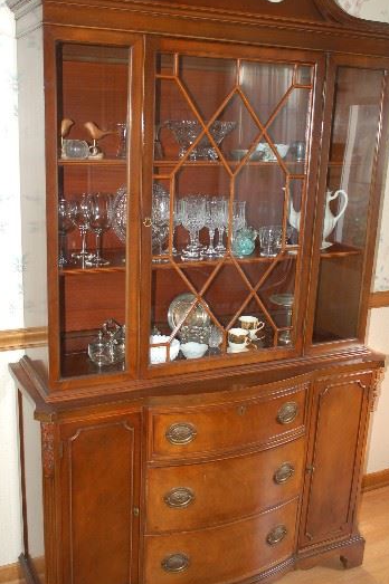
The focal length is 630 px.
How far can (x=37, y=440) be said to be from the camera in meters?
1.87

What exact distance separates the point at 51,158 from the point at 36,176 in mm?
114

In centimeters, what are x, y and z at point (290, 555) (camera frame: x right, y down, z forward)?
(33, 93, 224)

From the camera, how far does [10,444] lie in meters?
2.16

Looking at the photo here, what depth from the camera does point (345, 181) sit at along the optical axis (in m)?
2.10

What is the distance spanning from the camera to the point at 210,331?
1.96 meters

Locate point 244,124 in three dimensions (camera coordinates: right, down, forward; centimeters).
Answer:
(14, -49, 185)

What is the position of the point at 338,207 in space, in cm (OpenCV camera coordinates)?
(48, -28, 213)

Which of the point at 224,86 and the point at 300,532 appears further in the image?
the point at 300,532

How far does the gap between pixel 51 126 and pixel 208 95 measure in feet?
1.50

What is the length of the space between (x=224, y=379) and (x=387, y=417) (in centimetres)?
129

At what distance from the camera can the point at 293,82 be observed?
187 cm

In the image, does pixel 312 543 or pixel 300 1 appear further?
pixel 312 543

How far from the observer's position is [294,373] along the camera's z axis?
2023mm

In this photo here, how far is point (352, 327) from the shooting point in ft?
7.31

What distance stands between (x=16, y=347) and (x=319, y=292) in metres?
1.01

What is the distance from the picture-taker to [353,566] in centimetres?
242

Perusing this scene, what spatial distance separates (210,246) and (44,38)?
747mm

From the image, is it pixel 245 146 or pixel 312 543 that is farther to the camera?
pixel 312 543

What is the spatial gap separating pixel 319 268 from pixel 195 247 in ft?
1.42

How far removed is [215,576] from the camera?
6.76 feet
